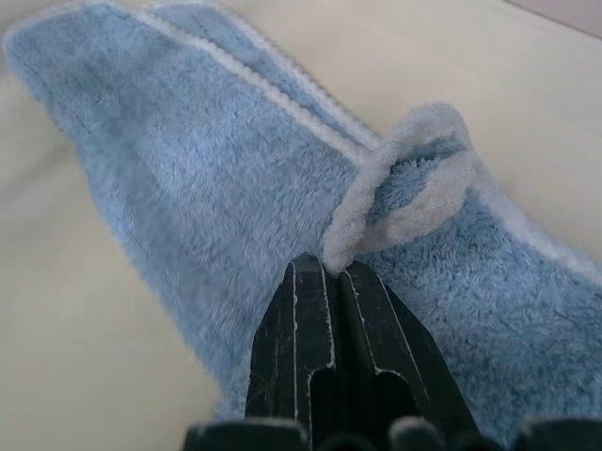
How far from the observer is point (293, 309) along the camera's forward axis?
6.8 centimetres

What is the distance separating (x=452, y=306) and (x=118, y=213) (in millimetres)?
116

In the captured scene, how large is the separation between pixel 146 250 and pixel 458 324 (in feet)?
0.329

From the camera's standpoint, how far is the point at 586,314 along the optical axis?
84 mm

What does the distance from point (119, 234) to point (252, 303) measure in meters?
0.060

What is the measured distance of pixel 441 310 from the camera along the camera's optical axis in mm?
89

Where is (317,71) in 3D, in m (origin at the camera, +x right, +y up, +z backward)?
(0.009, 0.068, -0.165)

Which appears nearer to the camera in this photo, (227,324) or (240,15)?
(227,324)

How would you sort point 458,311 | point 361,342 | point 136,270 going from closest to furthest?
point 361,342
point 458,311
point 136,270

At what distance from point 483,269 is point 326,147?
6.8 cm

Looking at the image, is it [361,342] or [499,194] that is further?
[499,194]

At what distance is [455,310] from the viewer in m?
0.089

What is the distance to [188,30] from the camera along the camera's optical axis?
0.601 ft

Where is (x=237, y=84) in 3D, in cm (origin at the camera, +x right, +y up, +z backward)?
(-2.5, 6.0, -15.8)

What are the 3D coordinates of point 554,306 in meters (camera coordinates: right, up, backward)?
(0.060, -0.019, -0.085)

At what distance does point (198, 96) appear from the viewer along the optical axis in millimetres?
156

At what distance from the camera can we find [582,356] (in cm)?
8.0

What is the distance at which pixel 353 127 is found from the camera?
14.1 centimetres

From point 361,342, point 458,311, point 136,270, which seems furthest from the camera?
point 136,270

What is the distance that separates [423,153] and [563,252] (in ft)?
0.138

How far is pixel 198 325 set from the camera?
4.46 inches

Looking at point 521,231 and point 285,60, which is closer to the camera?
point 521,231
